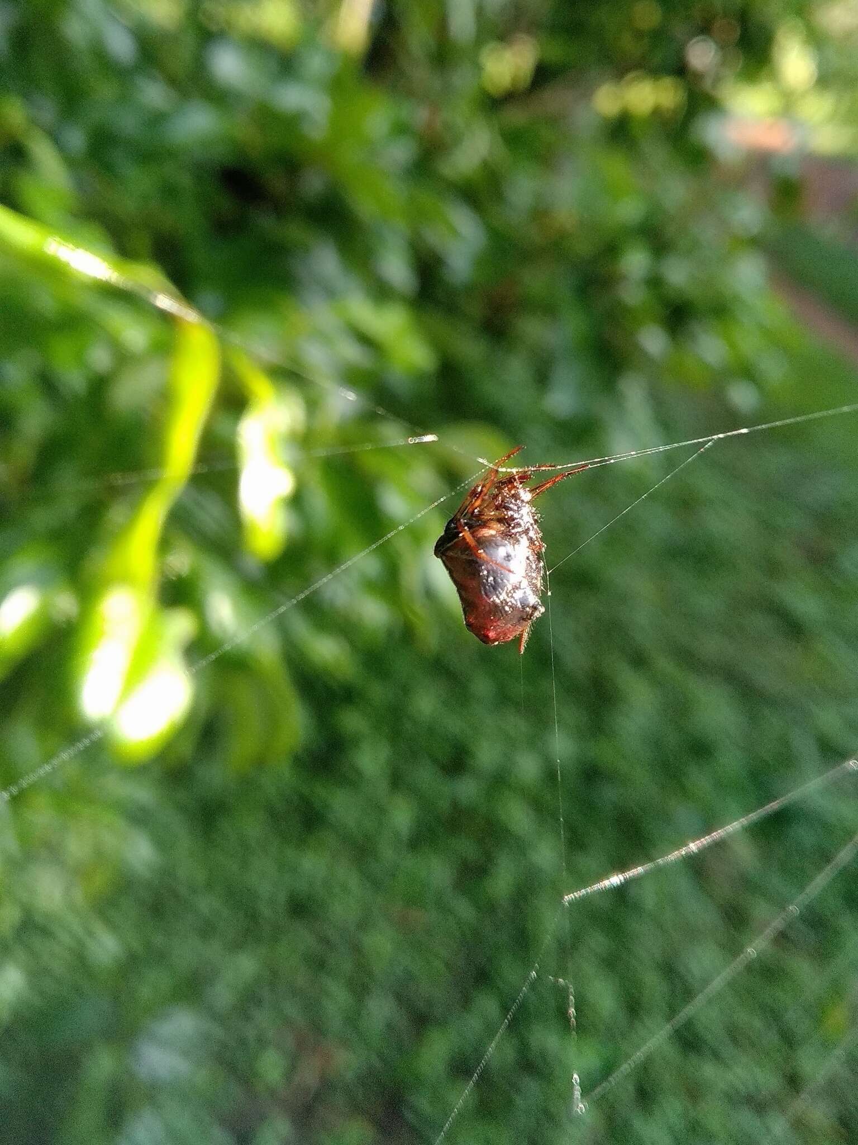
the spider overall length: 1.5 cm
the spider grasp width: 0.8 cm
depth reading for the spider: 9.2 cm
